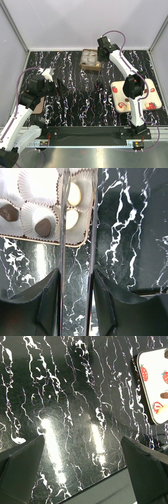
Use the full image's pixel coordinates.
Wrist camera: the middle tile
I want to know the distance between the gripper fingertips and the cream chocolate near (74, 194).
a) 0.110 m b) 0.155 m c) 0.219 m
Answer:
b)
